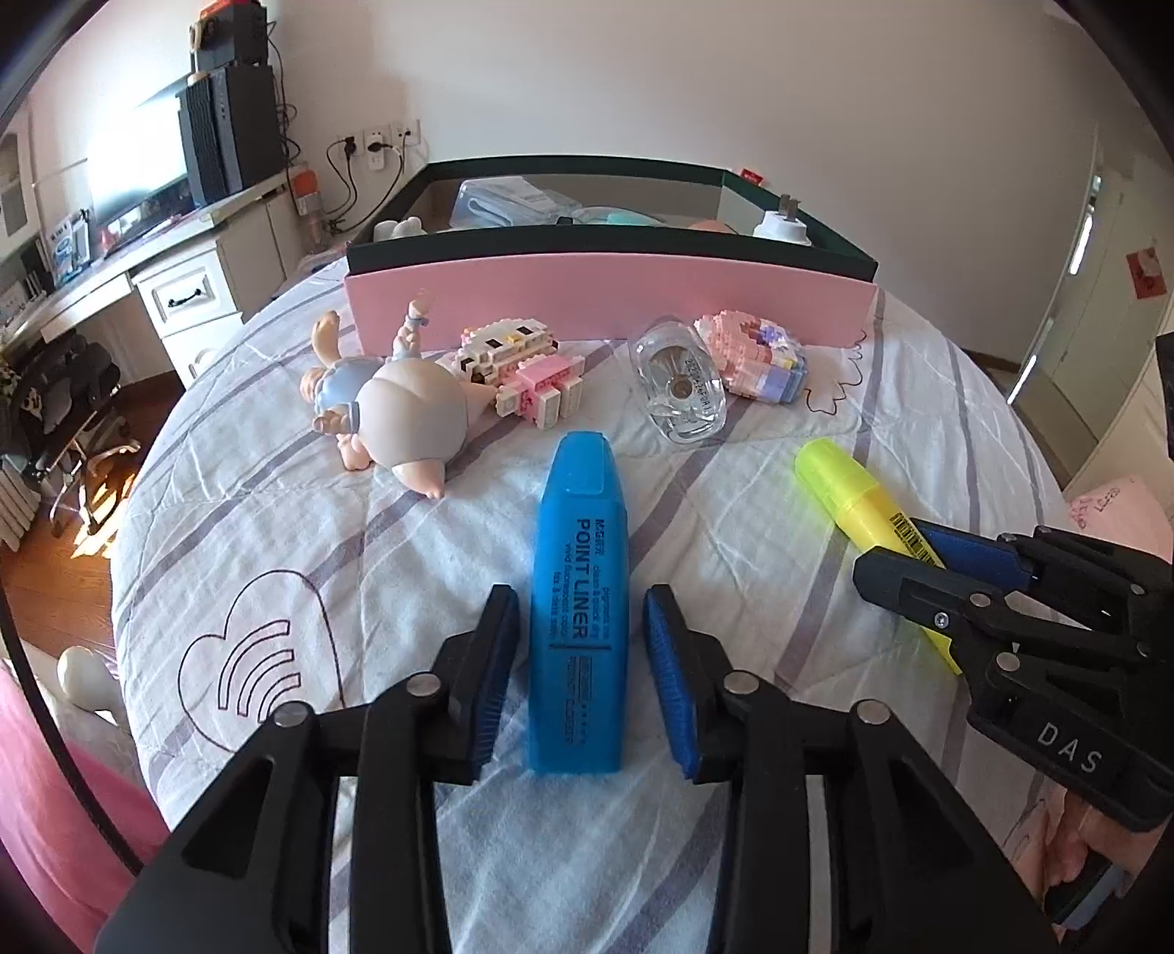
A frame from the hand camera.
Which way does the pig-like plastic doll travel if it's shoved outward, away from the photo's middle, right or left?
Answer: left
Which way should the pig-like plastic doll be pushed to move it toward the nearest side edge of the photo, left or right?
Answer: left
